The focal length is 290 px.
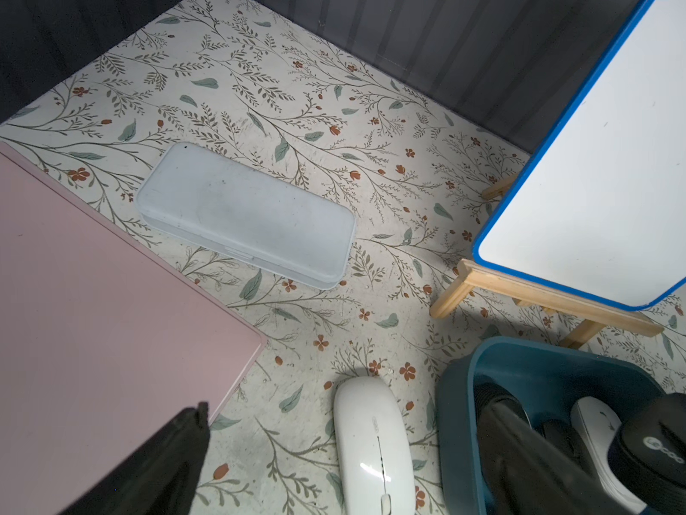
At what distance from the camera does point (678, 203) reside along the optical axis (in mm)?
230

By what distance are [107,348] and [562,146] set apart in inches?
14.54

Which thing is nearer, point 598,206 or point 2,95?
point 598,206

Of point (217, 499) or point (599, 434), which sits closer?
point (217, 499)

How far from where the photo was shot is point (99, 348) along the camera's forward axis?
0.731 ft

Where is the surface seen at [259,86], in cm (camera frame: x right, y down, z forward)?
(-11.5, -22.0, 39.7)

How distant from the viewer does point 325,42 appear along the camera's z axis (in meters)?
0.486

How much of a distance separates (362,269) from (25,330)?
0.287 m

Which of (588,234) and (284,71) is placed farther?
(284,71)

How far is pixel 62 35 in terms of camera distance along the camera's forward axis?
33.4 centimetres

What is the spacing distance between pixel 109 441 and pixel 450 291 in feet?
1.014

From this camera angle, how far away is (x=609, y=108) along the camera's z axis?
0.631 ft

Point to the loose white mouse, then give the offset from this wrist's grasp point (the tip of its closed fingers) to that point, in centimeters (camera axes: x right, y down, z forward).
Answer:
[374,449], offset (2.5, 9.0, 13.1)

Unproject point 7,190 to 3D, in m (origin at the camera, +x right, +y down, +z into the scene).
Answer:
(-0.293, -0.054, 0.247)

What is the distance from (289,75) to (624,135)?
393 mm

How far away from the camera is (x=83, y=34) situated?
1.172 ft

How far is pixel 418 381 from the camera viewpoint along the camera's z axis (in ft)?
0.962

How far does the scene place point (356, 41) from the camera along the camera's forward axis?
511mm
